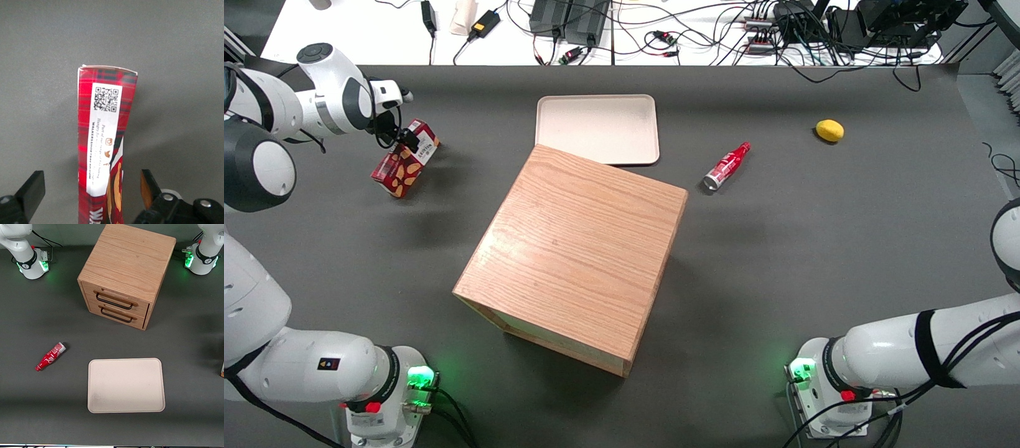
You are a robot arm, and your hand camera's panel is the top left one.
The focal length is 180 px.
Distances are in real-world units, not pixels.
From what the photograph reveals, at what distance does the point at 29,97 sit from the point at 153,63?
0.158 meters

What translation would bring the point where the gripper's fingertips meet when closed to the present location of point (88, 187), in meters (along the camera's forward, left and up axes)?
(-0.047, -0.004, 0.006)

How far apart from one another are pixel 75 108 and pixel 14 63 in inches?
3.67

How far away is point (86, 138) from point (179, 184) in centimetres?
17.2

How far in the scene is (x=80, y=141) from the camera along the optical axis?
0.118m

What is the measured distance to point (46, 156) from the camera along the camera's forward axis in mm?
226

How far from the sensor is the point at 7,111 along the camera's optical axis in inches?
8.71

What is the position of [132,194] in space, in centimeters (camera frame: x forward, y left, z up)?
(23.2, -2.6, -10.7)

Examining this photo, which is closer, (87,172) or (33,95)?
(87,172)

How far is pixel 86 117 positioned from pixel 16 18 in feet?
0.595

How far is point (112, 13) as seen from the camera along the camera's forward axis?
0.705 feet

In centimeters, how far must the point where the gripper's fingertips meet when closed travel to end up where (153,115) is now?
10.6

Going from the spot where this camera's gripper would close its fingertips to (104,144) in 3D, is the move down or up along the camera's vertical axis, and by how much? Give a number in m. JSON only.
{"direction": "up", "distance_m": 0.034}

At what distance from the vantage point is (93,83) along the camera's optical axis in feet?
0.376

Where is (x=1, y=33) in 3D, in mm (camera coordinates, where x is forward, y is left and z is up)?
(214, 134, 95)

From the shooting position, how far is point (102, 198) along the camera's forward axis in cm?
11.7

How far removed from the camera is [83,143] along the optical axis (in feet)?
0.382

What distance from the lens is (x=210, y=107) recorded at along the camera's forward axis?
0.739 ft

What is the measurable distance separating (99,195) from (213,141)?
17.6cm

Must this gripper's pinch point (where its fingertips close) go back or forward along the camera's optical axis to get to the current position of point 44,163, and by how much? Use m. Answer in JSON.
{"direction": "forward", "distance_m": 0.065}

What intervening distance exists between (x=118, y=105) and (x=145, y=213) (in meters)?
0.062

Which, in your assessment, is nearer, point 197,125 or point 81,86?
point 81,86

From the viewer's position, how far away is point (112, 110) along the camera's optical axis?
116 millimetres

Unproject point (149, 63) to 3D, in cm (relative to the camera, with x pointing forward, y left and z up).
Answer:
(22.0, -4.5, 5.8)

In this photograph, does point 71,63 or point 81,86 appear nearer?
point 81,86
